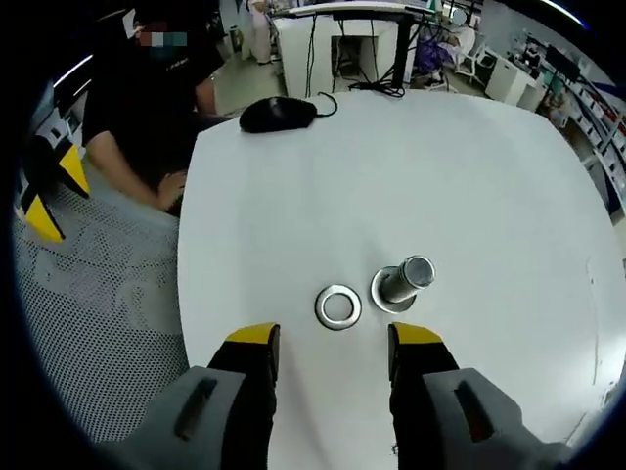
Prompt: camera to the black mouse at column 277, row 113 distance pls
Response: 23.8 centimeters

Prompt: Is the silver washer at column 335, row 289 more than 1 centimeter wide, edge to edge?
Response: yes

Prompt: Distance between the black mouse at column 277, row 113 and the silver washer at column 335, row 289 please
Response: 23.2 centimeters

